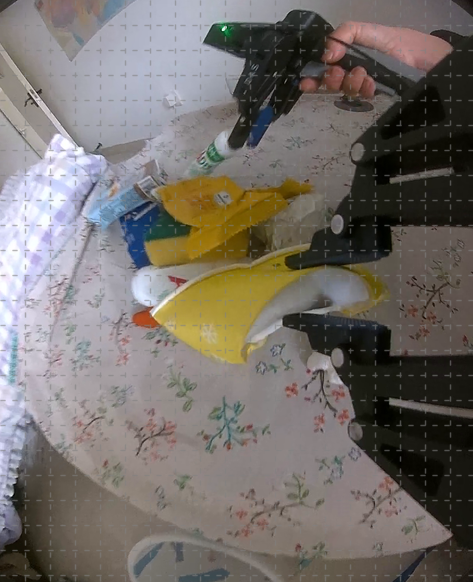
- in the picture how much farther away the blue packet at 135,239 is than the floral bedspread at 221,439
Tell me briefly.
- Estimated 0.106m.
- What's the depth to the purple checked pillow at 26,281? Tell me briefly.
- 0.263m, roughly.
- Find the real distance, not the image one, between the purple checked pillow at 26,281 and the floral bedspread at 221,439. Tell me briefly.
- About 0.344m.
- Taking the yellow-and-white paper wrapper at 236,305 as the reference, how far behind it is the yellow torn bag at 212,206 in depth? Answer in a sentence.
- The yellow torn bag at 212,206 is 0.074m farther back.
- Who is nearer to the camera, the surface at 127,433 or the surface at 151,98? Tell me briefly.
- The surface at 127,433.
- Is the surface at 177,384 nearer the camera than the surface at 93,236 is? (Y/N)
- Y.
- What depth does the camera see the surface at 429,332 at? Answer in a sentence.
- The camera is 0.146m from the surface at 429,332.
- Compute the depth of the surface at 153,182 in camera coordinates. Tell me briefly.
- About 0.265m.
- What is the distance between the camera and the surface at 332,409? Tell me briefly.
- 0.149m or so.
